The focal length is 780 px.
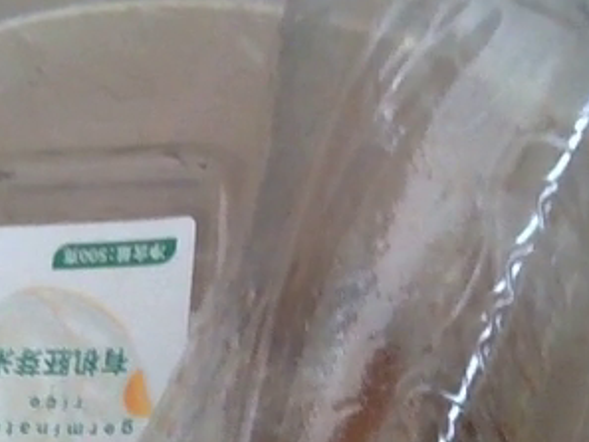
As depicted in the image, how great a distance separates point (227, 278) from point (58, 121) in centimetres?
6.9

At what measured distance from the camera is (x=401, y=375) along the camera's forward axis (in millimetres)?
127

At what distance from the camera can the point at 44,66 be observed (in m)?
0.186

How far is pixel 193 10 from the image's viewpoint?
17.2 centimetres

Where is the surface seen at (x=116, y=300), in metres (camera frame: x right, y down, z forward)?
(-0.038, 0.017, 0.163)

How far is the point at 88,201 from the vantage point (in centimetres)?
18.5

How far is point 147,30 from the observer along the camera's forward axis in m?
0.178

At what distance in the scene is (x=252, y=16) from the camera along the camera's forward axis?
0.551 feet

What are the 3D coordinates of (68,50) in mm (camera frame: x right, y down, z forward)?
(-54, -41, 184)

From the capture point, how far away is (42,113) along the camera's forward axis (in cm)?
19.6

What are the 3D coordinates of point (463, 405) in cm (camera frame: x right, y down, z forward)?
(2.6, 2.9, 12.5)

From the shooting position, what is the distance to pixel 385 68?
14.6cm

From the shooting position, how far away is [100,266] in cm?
16.8

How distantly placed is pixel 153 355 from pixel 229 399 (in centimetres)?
1.9

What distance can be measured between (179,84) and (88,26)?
2.5cm
